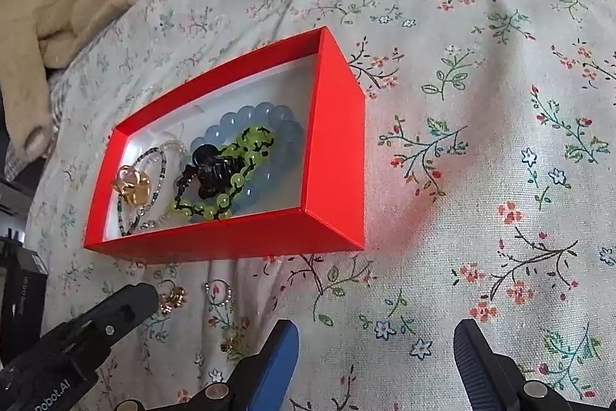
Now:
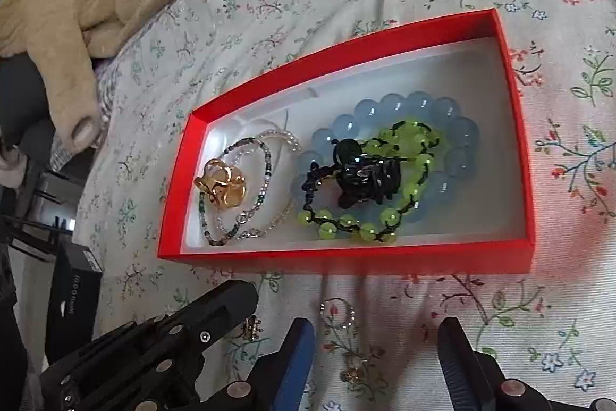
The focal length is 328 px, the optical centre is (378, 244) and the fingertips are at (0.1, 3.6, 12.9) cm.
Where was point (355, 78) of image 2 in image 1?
[228, 95]
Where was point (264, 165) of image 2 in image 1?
[160, 169]
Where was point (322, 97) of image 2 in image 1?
[206, 112]
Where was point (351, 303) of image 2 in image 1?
[228, 284]
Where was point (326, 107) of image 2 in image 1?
[207, 120]
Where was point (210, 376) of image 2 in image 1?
[130, 353]
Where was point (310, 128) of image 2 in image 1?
[192, 137]
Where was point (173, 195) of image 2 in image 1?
[97, 197]
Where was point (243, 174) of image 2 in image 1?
[148, 177]
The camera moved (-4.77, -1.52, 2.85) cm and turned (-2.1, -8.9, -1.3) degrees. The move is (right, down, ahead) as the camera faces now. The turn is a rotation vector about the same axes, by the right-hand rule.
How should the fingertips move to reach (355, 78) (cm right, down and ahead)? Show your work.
Same point in image 1: (228, 95)
Lens distortion: too large to triangulate
Depth ≈ 13.5 cm
Right of the camera ≈ -1.0 cm
Down from the camera ≈ -7.5 cm
Offset = (right, down, depth) - fingertips = (-1.0, -7.5, 13.5) - (0.1, 3.6, 12.9) = (-1.1, -11.1, 0.6) cm
If I closed now, would that point be between the fingertips? no
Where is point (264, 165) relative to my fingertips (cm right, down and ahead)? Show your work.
Same point in image 1: (160, 169)
Lens distortion: too large to triangulate
Depth ≈ 15.0 cm
Right of the camera ≈ -5.5 cm
Down from the camera ≈ -3.8 cm
Offset = (right, down, depth) - fingertips = (-5.5, -3.8, 15.0) - (0.1, 3.6, 12.9) = (-5.6, -7.4, 2.1) cm
If I closed now, would that point be between the fingertips? no
